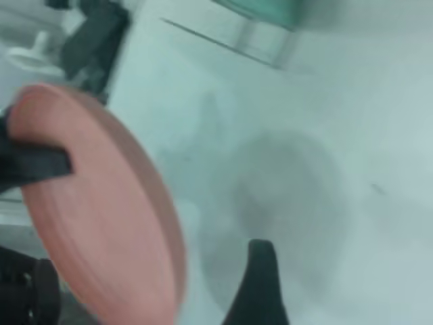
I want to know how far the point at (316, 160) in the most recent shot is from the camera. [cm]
32.7 centimeters

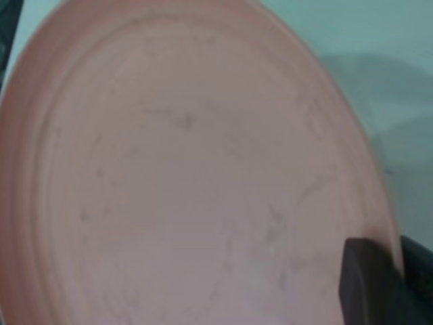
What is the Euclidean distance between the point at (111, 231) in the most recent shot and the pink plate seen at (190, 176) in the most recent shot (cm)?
5.2 centimeters

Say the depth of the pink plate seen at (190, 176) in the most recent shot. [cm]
17.5 centimeters

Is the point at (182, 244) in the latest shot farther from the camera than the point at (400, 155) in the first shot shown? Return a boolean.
False

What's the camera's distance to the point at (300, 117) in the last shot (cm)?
14.9 centimeters

